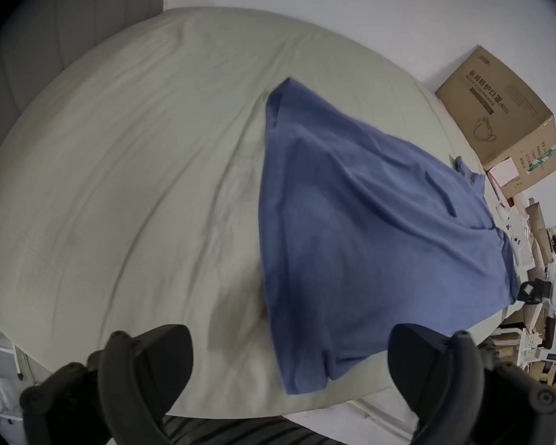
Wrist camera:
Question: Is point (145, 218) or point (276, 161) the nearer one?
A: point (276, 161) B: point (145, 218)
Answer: B: point (145, 218)

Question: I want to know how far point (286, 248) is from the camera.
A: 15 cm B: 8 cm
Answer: A: 15 cm

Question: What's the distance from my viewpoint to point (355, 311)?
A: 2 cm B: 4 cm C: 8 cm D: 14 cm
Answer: D: 14 cm

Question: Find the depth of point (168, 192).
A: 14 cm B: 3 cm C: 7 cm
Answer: A: 14 cm

